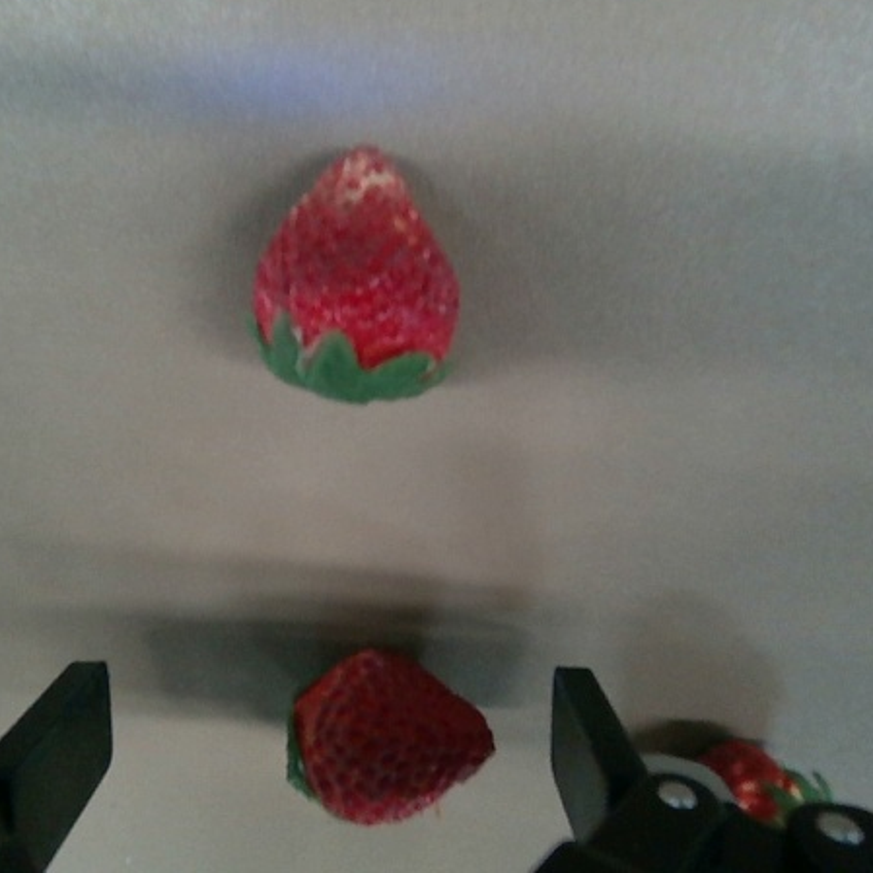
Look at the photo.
> For the next grasp on the red strawberry seen at (385, 737), shift left or shift right?
Right.
